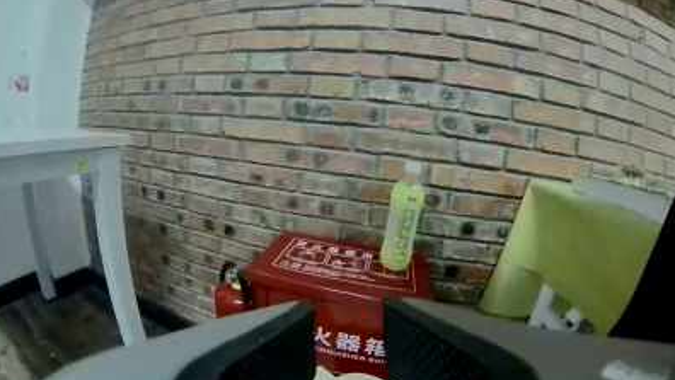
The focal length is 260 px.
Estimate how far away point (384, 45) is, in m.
0.547
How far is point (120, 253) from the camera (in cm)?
49.0
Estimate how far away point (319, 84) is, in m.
0.588
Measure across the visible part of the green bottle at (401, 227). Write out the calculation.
Actual size: about 21.8 cm
Endpoints: (394, 269), (414, 162)
Size in the image = sqrt((414 - 394)^2 + (269 - 162)^2) = 109 px
